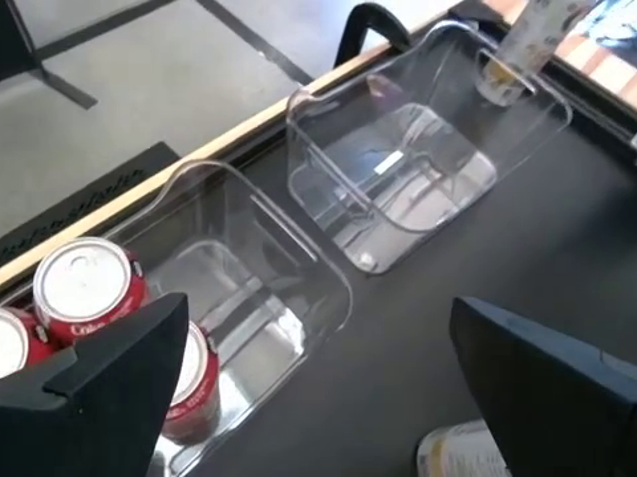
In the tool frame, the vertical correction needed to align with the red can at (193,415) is 129 mm down.
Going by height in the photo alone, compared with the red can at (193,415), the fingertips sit higher.
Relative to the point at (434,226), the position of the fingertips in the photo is lower.
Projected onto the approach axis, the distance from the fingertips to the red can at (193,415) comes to 108 mm.
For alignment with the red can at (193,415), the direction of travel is left.
